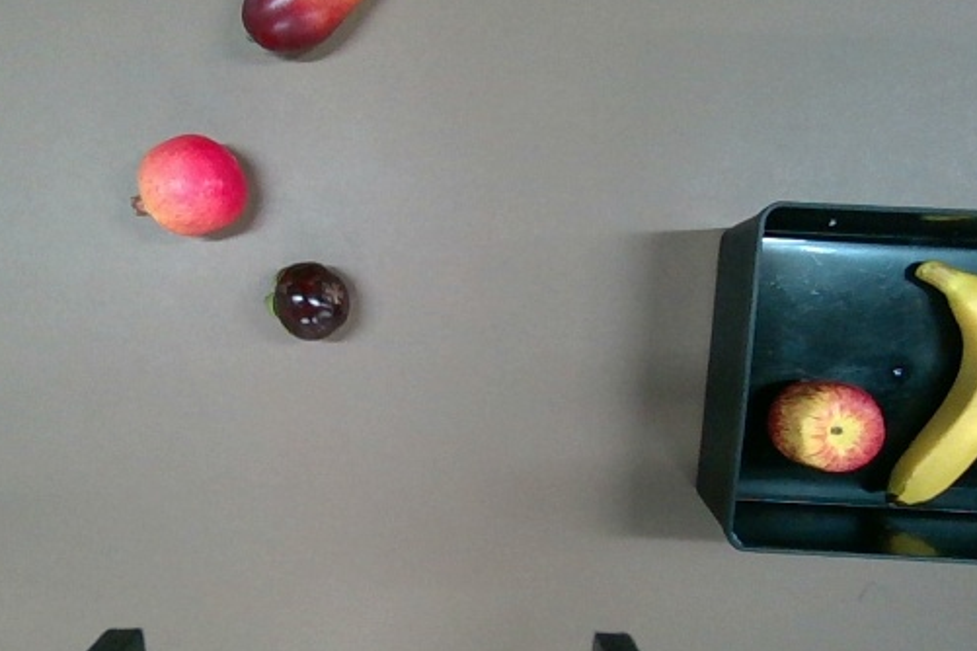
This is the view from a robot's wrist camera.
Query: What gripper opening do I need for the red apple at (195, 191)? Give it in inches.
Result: It measures about 3.2 inches.
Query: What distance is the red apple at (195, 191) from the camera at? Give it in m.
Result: Close to 0.555 metres.
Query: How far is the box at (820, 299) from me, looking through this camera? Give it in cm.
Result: Looks like 60.1 centimetres.
